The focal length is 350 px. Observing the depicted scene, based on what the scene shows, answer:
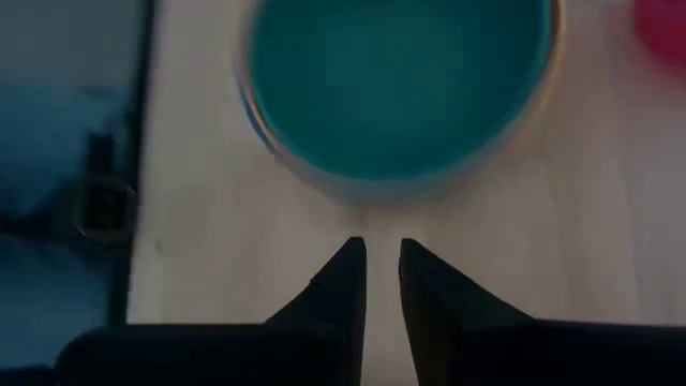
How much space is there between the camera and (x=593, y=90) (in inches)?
9.44

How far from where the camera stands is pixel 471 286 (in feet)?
0.230

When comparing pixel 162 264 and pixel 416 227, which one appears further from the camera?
pixel 162 264

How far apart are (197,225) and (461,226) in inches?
8.21

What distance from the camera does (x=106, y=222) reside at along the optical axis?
26.6 centimetres

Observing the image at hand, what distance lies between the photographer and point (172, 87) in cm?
31.8

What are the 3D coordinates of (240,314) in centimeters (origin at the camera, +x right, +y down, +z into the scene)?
(-8.2, 9.2, 26.8)

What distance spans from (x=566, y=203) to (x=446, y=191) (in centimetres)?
7.8

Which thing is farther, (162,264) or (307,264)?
(162,264)

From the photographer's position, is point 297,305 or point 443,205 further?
point 443,205

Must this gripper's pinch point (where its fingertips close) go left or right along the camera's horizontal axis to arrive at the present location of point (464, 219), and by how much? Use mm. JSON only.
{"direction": "right", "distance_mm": 72}

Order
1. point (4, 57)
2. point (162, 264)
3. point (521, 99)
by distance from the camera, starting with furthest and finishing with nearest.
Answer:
point (4, 57)
point (162, 264)
point (521, 99)

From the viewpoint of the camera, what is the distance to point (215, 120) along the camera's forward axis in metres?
0.301

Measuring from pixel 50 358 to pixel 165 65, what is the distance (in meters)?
0.375

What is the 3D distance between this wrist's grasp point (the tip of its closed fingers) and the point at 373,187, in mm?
66

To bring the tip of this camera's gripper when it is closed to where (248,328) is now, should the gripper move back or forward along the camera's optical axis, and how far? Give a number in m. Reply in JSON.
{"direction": "back", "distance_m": 0.073}

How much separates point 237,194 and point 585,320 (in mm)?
262

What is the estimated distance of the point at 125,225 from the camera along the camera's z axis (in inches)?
11.08

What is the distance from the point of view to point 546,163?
23.9cm

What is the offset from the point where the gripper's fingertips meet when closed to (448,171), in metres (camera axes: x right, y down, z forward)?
(0.038, -0.030, 0.058)

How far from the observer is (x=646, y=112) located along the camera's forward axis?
23.0cm

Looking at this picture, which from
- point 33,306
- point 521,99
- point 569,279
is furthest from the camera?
point 33,306

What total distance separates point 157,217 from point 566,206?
0.317m

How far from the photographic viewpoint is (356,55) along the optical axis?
0.199 metres

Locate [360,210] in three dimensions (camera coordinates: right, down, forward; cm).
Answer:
(1.0, 1.2, 26.1)

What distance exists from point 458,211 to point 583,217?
0.262ft

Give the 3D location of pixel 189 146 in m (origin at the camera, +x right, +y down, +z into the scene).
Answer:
(-0.138, -0.042, 0.303)
